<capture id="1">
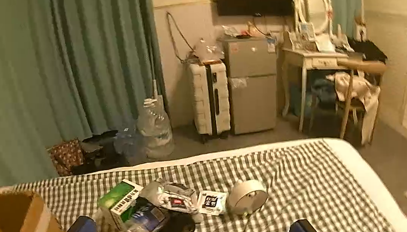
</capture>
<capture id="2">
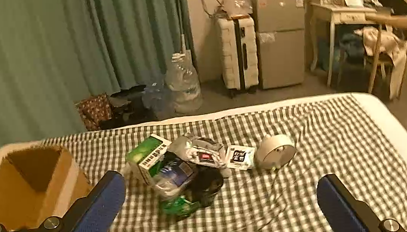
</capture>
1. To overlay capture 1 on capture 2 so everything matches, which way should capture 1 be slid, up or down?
up
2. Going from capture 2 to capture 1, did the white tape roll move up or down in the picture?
down
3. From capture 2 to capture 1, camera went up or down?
up
